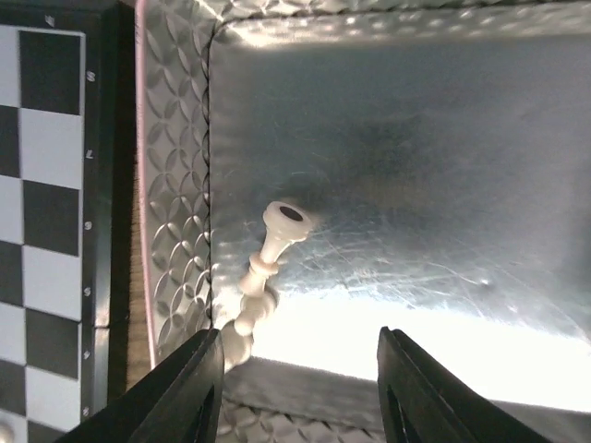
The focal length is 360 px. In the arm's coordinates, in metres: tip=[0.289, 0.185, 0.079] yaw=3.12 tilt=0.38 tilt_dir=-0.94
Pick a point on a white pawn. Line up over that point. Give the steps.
White pawn: at (257, 308)
Where the gripper would land: (332, 285)
Error right in the image ~ -0.030 m
Error up in the image ~ -0.009 m
Image right, in the arm's axes = (cos(yaw), sin(yaw)) = (cos(3.12), sin(3.12)) = (-1.000, 0.022)
Image up, in the arm's axes = (-sin(yaw), cos(yaw)) = (-0.022, -1.000)
Move = error right * image right + error up * image up = -0.030 * (-1.000, 0.022) + (-0.009) * (-0.022, -1.000) = (0.030, 0.008) m
Target = tip + move = (0.289, 0.185) + (0.030, 0.008) = (0.319, 0.193) m
Distance to move = sqrt(0.030**2 + 0.008**2) = 0.031 m
Lined up already (within 0.02 m)? 0.031 >= 0.02, so no
